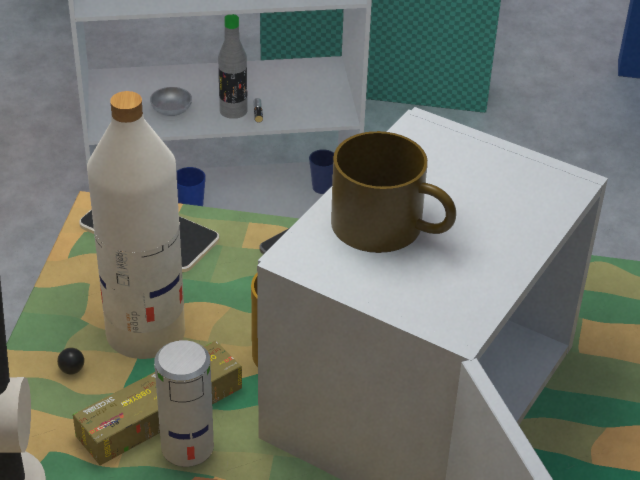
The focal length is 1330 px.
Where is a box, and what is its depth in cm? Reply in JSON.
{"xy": [139, 409], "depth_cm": 134.8}
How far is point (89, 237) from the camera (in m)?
1.598
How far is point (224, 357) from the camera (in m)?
1.406
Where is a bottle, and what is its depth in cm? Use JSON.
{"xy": [136, 233], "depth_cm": 133.2}
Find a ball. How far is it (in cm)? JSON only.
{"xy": [70, 361], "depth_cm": 141.1}
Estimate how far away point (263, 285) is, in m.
1.224
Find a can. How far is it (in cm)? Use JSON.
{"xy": [184, 402], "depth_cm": 127.1}
